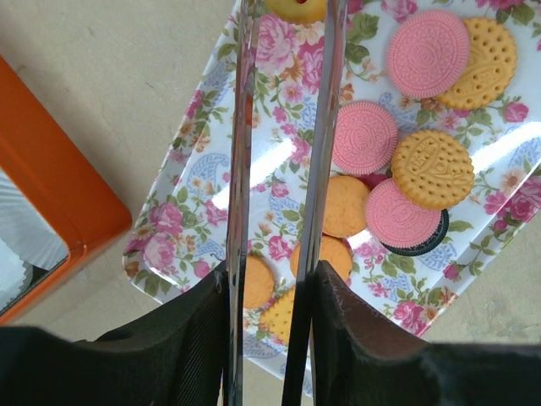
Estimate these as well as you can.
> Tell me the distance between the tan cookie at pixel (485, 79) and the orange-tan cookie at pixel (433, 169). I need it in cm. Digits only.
5.6
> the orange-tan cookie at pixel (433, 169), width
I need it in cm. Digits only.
4.6
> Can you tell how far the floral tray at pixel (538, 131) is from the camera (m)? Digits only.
0.210
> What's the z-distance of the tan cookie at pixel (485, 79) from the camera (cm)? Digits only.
19.7
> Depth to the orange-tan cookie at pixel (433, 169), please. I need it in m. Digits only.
0.202
